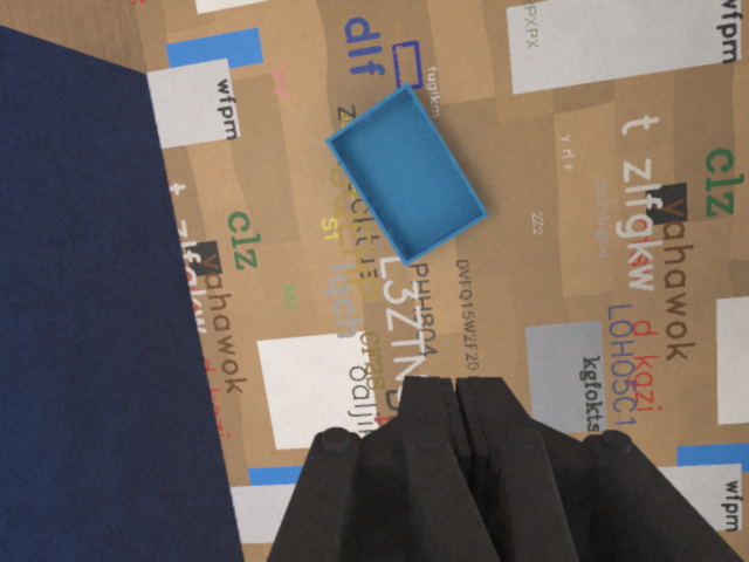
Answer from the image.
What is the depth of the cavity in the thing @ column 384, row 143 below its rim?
1.9 centimeters

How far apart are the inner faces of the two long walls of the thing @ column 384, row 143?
5.1 centimeters

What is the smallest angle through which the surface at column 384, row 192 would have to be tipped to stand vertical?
90°

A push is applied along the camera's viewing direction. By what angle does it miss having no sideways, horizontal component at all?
14°

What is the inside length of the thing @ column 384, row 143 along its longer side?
8.0 centimeters

